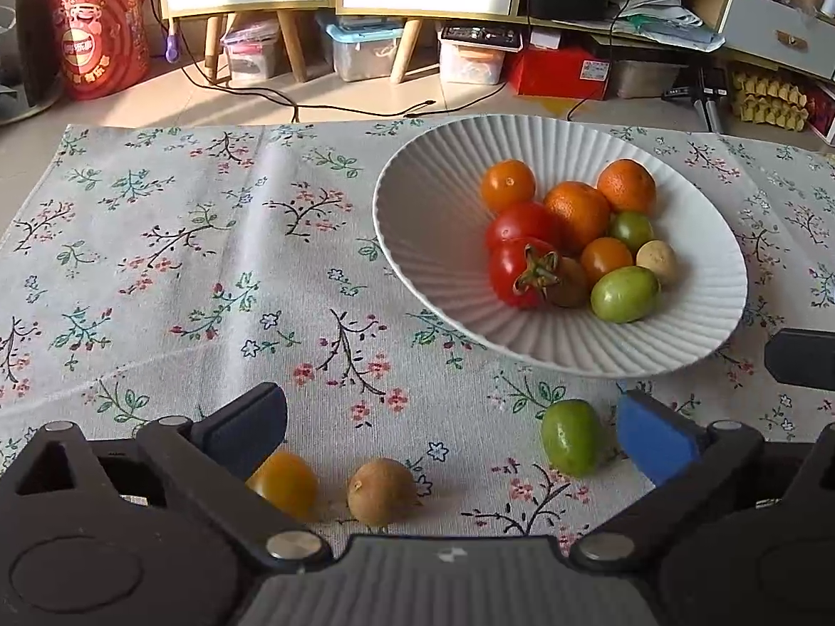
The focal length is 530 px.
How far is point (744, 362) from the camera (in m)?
0.26
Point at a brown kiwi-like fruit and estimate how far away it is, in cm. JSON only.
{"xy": [382, 491], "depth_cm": 18.2}
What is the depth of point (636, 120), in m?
1.16
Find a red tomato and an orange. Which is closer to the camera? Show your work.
Red tomato: pixel (524, 265), depth ≈ 23.5 cm
Orange: pixel (583, 211), depth ≈ 28.4 cm
Depths: 23.5 < 28.4
Closer to the camera: red tomato
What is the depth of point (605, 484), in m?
0.21
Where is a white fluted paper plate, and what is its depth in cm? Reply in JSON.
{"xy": [429, 214], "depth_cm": 28.3}
